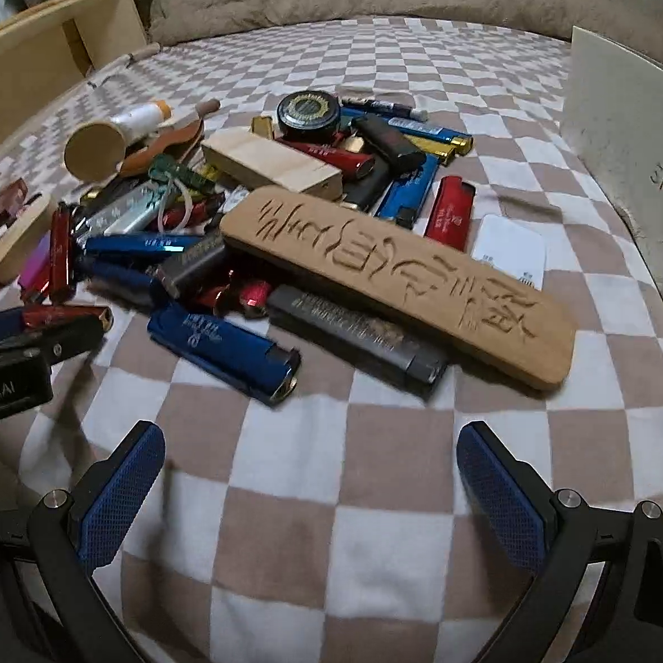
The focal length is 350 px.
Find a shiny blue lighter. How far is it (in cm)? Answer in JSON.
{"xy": [241, 357], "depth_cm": 13.2}
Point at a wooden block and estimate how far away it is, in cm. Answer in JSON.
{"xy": [476, 309], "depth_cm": 12.3}
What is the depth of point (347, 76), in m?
0.344
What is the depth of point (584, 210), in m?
0.162
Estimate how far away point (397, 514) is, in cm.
9.6
